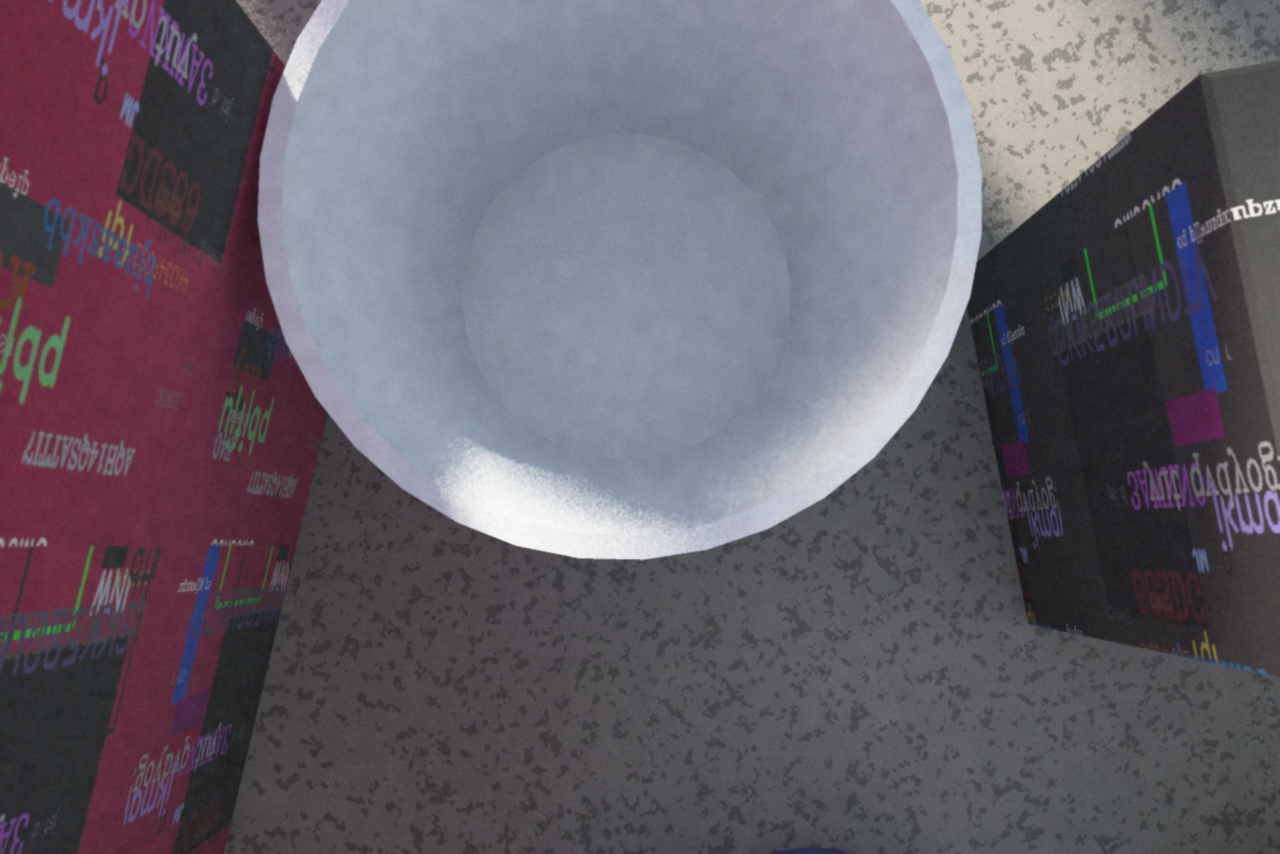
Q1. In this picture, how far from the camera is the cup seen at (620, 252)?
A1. Maybe 10.9 inches.

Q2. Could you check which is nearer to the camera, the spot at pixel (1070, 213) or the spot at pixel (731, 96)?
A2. Going with the spot at pixel (1070, 213).

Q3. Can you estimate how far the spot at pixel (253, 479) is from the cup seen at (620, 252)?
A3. It's about 3.1 inches.

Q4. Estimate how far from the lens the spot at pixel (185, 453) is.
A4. About 7.9 inches.

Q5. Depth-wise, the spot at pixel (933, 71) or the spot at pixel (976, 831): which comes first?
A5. That would be the spot at pixel (933, 71).

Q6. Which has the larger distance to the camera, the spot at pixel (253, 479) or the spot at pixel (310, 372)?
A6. That's the spot at pixel (253, 479).

